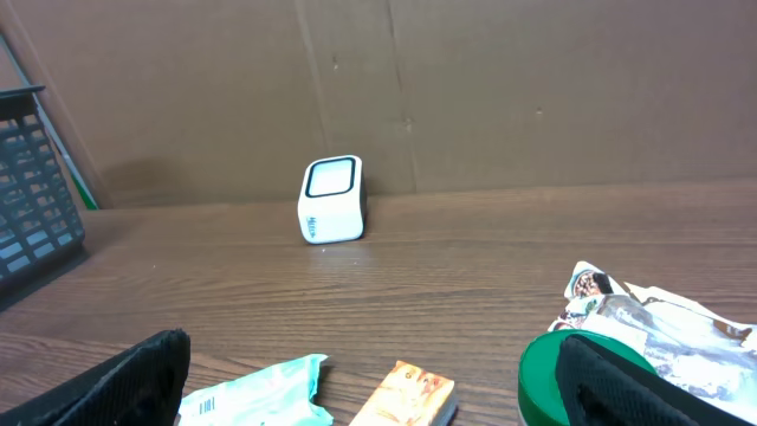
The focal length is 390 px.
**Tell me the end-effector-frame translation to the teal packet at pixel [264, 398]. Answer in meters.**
left 0.09 meters, then down 0.18 meters, then forward 0.14 meters

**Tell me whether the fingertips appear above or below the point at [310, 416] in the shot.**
above

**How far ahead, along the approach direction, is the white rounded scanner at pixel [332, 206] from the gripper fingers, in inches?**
~16 inches

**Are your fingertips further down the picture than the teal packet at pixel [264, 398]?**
nope

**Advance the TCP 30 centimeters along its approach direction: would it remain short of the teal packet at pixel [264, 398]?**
nope

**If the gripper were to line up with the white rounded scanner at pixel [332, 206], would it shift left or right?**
left

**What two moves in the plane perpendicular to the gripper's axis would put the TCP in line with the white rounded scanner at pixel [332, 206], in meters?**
left 0.06 meters, then down 0.14 meters

